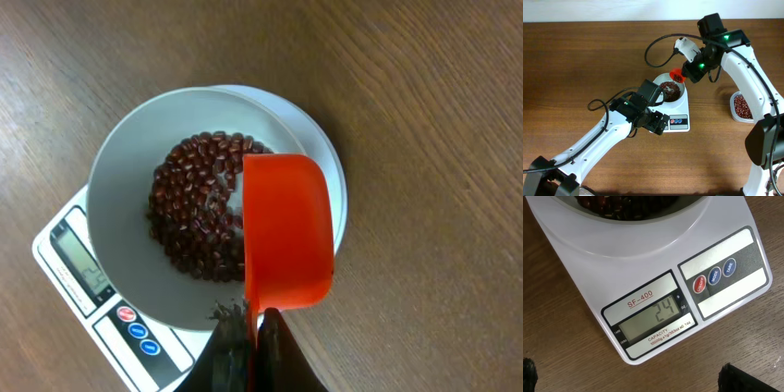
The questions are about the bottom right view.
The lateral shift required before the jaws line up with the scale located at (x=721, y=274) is 7.7 centimeters to the right.
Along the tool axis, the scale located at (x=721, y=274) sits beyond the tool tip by 8.9 centimeters.
